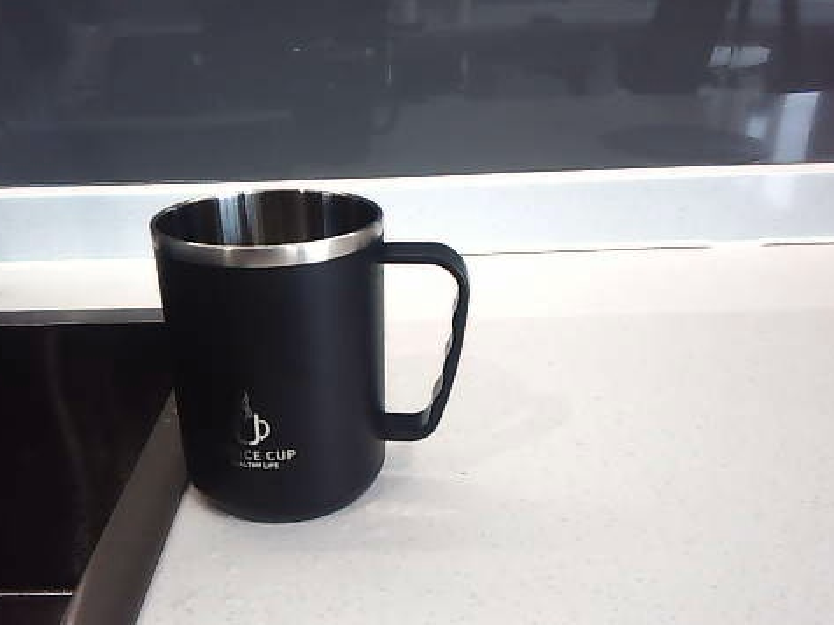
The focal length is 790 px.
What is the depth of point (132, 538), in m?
0.29
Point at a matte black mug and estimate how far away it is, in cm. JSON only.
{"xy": [270, 273], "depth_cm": 25.5}
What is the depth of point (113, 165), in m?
0.58
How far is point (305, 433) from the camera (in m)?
0.28
